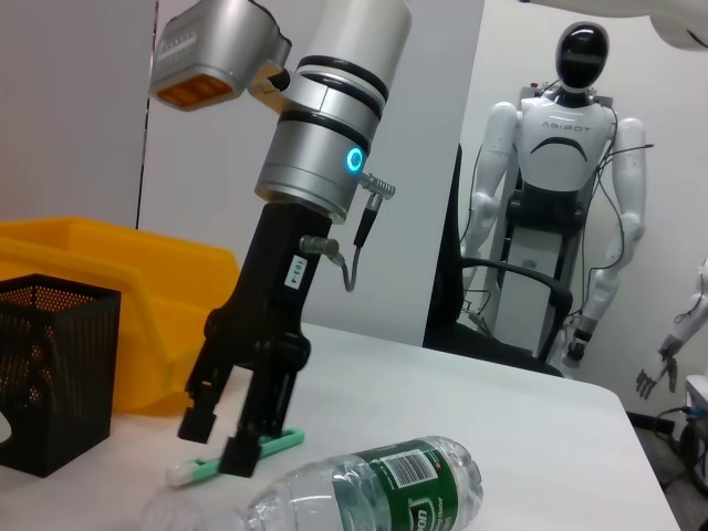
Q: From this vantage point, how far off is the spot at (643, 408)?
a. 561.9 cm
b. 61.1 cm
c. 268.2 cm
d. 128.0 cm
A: c.
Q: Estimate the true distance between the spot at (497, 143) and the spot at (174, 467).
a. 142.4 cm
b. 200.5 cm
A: b.
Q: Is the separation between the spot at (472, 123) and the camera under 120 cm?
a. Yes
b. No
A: b.
